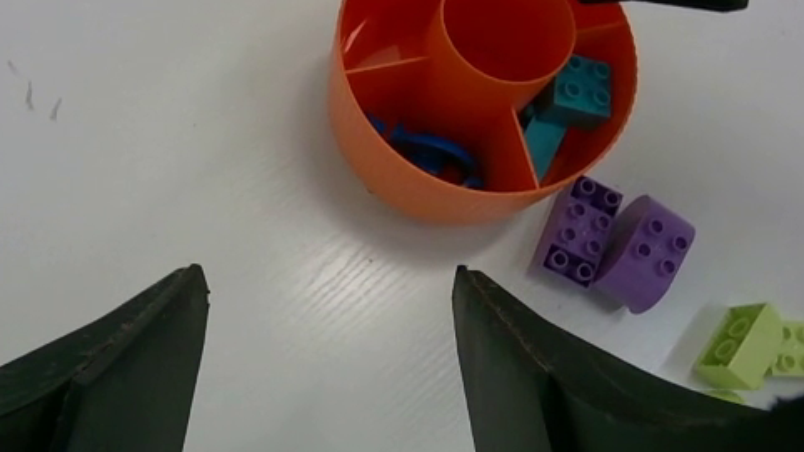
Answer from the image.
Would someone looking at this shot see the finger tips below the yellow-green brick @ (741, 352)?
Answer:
No.
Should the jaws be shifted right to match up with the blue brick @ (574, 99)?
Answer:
Yes.
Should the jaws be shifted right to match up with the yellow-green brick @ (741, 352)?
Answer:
Yes.
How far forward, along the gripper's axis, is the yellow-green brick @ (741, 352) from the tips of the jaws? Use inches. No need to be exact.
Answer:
3 in along the approach axis.
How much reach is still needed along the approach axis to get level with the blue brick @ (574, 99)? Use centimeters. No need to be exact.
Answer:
16 cm or so.
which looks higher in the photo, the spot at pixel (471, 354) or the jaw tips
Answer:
In the photo, the jaw tips appear higher than the spot at pixel (471, 354).
